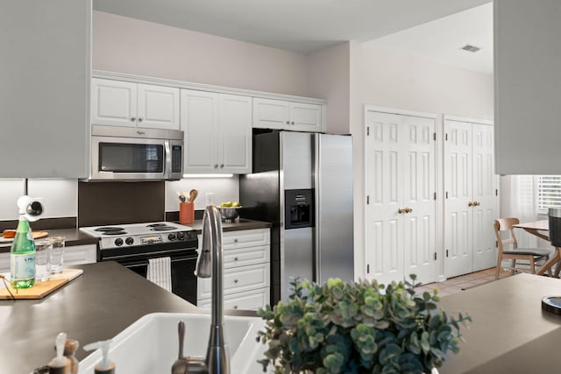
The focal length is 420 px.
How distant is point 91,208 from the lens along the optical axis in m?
3.75

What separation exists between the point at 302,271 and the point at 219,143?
1.48 m

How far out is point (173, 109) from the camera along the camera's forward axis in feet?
12.5

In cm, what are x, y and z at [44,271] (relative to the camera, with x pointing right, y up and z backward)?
(-102, -37, -182)

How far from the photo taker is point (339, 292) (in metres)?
0.73

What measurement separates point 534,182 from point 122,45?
19.3 feet

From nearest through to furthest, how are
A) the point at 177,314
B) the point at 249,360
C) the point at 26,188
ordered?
1. the point at 249,360
2. the point at 177,314
3. the point at 26,188

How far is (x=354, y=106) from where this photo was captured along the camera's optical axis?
15.3 ft

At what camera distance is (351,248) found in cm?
436

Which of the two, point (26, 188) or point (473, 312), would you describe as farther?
point (26, 188)

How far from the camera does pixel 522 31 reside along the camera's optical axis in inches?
45.9

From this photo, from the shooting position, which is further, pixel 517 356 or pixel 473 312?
pixel 473 312

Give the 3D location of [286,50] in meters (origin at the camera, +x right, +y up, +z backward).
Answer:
(0.07, 1.61, -4.95)

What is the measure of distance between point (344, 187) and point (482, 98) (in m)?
3.47

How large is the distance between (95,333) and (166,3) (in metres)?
3.08

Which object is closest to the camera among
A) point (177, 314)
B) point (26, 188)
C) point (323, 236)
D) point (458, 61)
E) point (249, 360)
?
point (249, 360)

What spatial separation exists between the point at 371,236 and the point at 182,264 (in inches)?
91.3

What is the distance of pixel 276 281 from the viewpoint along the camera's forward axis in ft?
13.1

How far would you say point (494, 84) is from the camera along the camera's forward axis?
4.07 ft

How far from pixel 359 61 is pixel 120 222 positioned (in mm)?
3059

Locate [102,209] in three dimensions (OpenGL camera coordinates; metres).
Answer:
(-1.61, -0.21, -3.80)

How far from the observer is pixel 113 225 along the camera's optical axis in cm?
382

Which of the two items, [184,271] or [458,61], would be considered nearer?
[184,271]
